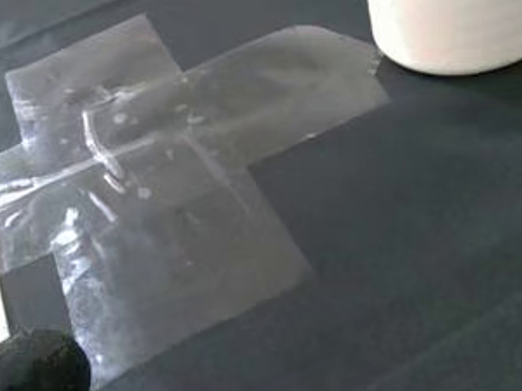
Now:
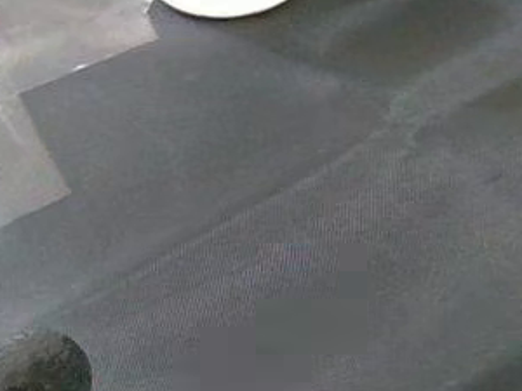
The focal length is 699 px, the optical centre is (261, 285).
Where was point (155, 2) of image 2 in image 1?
[384, 63]
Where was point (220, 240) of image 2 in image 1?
[496, 328]
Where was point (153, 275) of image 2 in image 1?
[421, 369]
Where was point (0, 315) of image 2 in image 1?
out of view
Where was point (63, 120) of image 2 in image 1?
[297, 193]
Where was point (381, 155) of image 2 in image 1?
out of view
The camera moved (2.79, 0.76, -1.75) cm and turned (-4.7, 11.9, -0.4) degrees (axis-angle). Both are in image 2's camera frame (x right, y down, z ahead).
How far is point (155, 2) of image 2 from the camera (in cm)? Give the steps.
Match in image 1: (384, 63)
Lens distortion: small
Without the rotation = (384, 63) rotated by (4.7, -11.9, 0.4) degrees = (241, 2)
Shift in x = 241 - 155 = 86 px
Pixels from centre = 241 - 261 = -20 px
Depth = (focal length · move right - pixels from centre · move ahead) / shift = (699 · 2.79 - (-20) · (-1.75)) / 86 = (1950.21 - 35) / 86 = 1915.21 / 86 = 22.3 cm
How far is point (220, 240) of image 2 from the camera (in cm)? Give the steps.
Match in image 1: (496, 328)
Lens distortion: small
Without the rotation = (496, 328) rotated by (4.7, -11.9, 0.4) degrees = (342, 271)
Shift in x = 342 - 220 = 122 px
Pixels from centre = 342 - 261 = 81 px
Depth = (focal length · move right - pixels from centre · move ahead) / shift = (699 · 2.79 - 81 · (-1.75)) / 122 = (1950.21 - (-141.75)) / 122 = 2091.96 / 122 = 17.1 cm
